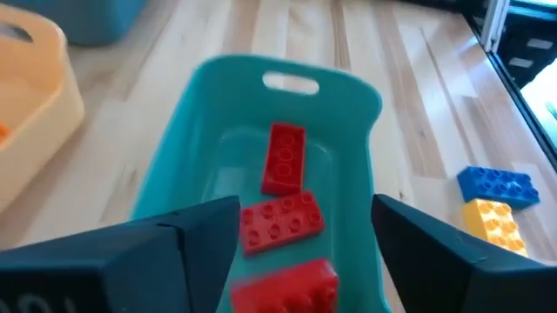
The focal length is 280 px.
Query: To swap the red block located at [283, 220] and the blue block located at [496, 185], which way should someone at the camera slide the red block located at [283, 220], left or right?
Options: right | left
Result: right
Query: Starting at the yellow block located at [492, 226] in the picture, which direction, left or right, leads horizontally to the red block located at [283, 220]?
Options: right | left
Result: left
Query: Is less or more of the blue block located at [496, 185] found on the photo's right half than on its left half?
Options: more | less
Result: more
